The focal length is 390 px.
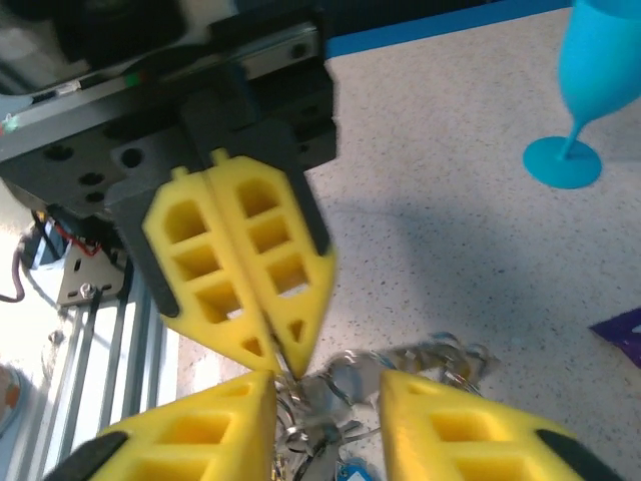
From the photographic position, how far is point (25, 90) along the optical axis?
9.0cm

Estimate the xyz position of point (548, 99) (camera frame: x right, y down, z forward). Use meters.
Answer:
(0.270, -0.173, 0.464)

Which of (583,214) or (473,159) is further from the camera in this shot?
(473,159)

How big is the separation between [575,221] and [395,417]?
0.372 metres

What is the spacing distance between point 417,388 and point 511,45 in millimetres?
599

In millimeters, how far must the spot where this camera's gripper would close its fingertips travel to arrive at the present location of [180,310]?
44

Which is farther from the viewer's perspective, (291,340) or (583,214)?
(583,214)

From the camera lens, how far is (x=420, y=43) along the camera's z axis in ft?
1.861

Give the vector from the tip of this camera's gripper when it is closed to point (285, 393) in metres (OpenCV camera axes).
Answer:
(-0.011, 0.007, 0.015)

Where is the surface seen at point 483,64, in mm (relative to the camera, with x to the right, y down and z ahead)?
(215, -240, 520)

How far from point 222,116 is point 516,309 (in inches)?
11.99

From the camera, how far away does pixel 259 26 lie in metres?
0.109

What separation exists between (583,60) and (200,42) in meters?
0.308

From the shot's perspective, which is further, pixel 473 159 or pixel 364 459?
pixel 473 159

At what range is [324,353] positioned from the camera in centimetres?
32.7

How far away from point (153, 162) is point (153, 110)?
0.014 m

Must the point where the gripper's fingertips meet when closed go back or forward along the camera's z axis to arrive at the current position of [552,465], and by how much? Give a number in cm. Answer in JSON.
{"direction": "back", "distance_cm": 3.9}

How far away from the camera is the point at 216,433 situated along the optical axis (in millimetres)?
73

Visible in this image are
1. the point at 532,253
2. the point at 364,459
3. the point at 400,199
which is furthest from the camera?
the point at 400,199

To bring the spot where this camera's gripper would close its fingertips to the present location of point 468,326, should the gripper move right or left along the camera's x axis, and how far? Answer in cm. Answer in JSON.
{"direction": "right", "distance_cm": 12.0}

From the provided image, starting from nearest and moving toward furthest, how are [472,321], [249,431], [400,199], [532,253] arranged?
[249,431]
[472,321]
[532,253]
[400,199]

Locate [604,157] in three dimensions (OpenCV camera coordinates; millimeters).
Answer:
(294, -90, 404)

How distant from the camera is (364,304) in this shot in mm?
347

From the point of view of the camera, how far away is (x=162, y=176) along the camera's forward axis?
0.106 m

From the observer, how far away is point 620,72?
281mm

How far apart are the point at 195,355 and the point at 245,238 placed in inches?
10.63

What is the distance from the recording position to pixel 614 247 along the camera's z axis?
34.5cm
